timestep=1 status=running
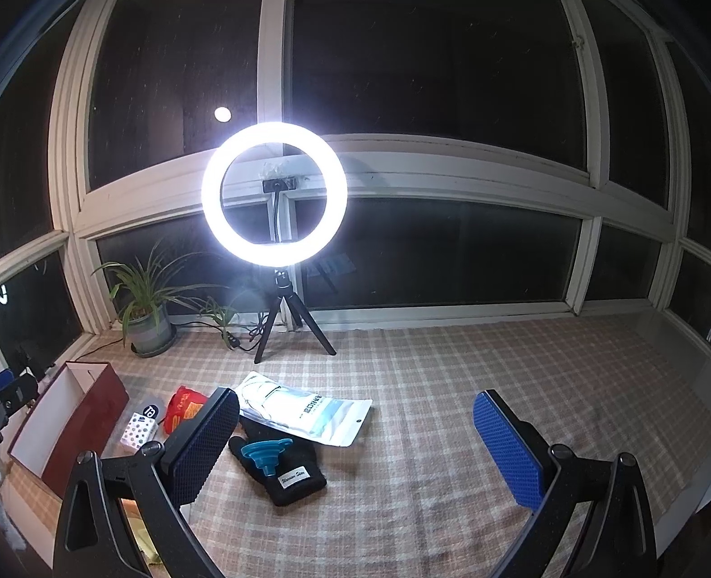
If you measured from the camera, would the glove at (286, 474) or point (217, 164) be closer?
The glove at (286, 474)
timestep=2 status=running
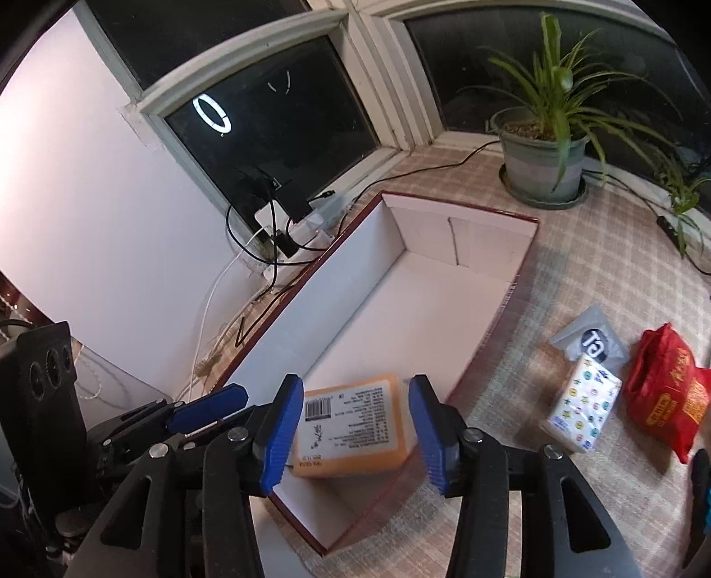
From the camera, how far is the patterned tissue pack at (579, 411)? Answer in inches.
6 inches
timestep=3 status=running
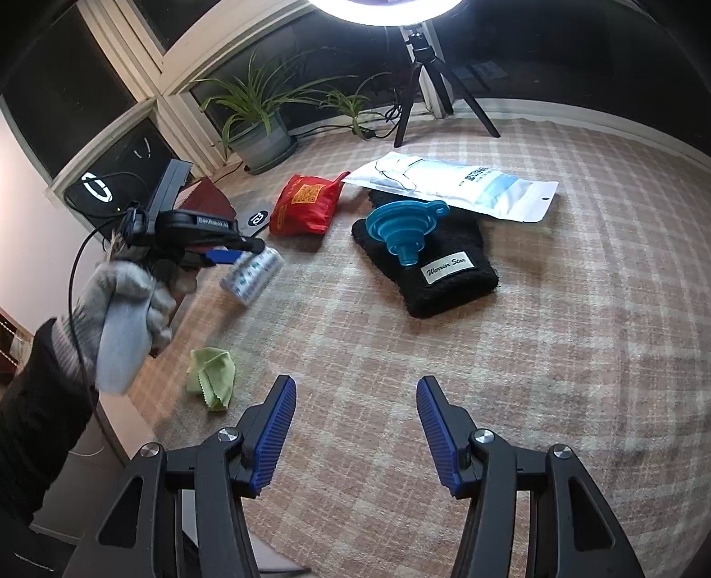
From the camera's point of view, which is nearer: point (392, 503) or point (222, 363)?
Point (392, 503)
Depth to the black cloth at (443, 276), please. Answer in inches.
8 inches
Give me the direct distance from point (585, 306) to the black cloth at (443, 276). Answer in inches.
5 inches
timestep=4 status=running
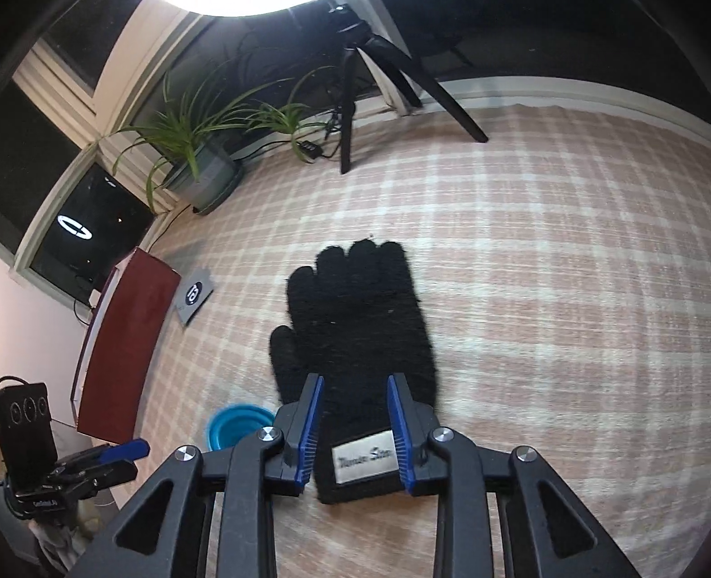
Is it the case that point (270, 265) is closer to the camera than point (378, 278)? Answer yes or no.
No
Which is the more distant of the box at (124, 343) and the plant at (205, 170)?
The plant
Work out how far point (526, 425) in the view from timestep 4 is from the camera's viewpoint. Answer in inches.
5 inches
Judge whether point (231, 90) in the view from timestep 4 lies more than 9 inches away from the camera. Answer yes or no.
Yes
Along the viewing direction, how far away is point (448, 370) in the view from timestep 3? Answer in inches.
8 inches
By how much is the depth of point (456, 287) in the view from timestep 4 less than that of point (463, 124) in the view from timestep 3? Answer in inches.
9 inches
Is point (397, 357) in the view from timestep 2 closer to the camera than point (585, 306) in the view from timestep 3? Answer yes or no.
No
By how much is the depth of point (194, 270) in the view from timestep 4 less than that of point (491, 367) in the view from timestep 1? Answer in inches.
5 inches
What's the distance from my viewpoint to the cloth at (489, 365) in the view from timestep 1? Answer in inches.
21 inches
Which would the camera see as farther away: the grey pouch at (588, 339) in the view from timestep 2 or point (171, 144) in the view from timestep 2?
Point (171, 144) in the view from timestep 2
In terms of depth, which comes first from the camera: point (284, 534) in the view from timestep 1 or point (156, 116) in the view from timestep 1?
Point (284, 534) in the view from timestep 1
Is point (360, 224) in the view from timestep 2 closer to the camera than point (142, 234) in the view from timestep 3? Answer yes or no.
No
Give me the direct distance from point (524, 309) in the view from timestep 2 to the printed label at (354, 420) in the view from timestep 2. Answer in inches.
8 inches
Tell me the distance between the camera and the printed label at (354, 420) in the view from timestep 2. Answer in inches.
9 inches
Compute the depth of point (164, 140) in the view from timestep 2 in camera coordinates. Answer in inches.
11 inches
